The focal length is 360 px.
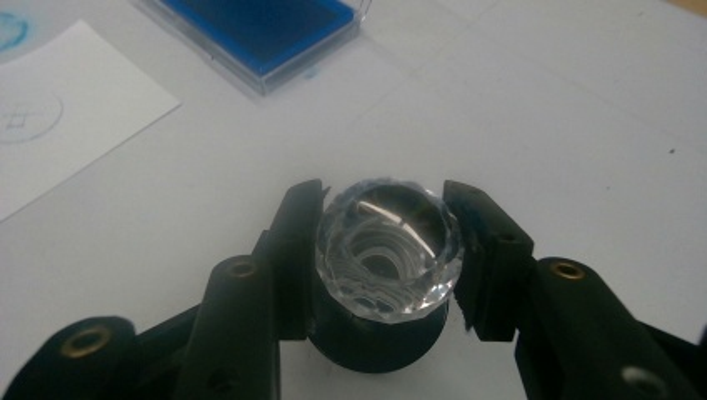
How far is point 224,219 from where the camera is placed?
178 mm

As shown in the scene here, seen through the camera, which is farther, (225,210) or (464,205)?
(225,210)

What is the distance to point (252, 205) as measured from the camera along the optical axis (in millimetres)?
183

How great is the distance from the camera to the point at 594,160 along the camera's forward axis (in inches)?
8.38

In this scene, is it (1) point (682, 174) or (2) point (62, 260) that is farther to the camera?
(1) point (682, 174)

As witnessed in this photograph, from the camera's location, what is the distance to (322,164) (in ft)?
0.649

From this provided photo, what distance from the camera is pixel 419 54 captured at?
249 millimetres

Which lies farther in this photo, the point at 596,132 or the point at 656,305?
the point at 596,132

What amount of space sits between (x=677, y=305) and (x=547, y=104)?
0.131 metres

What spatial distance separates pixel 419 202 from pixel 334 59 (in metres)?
0.177

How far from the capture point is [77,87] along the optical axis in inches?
8.38

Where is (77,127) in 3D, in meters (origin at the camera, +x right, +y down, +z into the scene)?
(-0.152, -0.040, 0.199)

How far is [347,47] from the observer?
0.247 m

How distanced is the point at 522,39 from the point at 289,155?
0.196 meters

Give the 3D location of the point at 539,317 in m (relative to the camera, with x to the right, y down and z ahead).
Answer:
(0.034, 0.021, 0.065)

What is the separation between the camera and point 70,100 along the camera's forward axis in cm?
20.8

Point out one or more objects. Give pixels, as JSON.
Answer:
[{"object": "clear faceted knob", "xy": [387, 250]}]

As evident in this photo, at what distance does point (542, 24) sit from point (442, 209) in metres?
0.259
